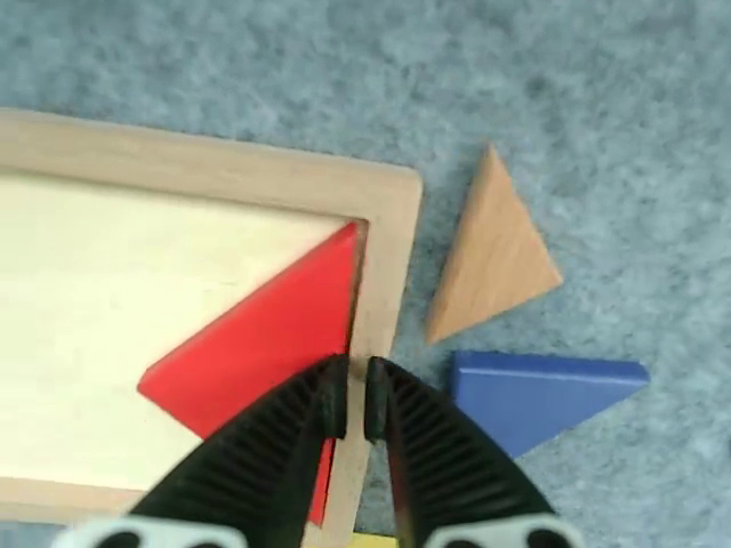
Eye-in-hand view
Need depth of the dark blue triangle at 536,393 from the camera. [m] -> About 0.13 m.
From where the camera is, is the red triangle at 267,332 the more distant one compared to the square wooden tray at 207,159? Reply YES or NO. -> YES
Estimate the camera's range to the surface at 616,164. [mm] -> About 107 mm.
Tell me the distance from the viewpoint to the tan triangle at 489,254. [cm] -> Its depth is about 11 cm.
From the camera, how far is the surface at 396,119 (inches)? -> Roughly 4 in from the viewpoint.
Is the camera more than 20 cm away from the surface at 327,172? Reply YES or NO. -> NO
